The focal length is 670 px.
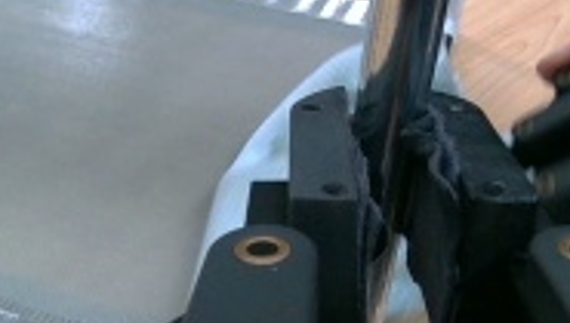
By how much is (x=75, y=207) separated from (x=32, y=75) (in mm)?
92

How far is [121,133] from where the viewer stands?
26.6 cm

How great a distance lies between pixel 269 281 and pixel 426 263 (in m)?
0.03

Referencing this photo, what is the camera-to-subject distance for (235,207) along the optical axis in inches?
9.11

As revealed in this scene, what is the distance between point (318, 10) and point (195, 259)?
0.20m

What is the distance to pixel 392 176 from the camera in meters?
0.10

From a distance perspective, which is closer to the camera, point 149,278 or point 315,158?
point 315,158

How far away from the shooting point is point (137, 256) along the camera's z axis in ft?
0.71

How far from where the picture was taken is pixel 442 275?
0.09 meters

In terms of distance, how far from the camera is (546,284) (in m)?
0.07

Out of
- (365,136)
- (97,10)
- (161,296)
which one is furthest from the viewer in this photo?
(97,10)

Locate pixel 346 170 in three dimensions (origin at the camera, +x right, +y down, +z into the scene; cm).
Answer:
(0.8, 0.1, 8.5)

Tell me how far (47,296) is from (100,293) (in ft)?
0.05

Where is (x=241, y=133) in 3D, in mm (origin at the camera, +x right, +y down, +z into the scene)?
(-17, -11, 272)

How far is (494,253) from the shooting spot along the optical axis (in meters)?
0.08

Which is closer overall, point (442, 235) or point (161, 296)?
point (442, 235)

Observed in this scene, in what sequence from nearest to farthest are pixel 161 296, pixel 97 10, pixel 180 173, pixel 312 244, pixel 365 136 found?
pixel 312 244 < pixel 365 136 < pixel 161 296 < pixel 180 173 < pixel 97 10

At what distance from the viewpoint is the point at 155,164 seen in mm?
253

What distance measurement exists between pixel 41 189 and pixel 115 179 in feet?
0.08

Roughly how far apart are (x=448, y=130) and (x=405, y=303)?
122 millimetres

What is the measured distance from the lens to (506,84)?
31.9 cm

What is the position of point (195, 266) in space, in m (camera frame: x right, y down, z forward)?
(-0.028, 0.033, 0.214)

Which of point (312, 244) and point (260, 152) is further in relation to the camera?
point (260, 152)
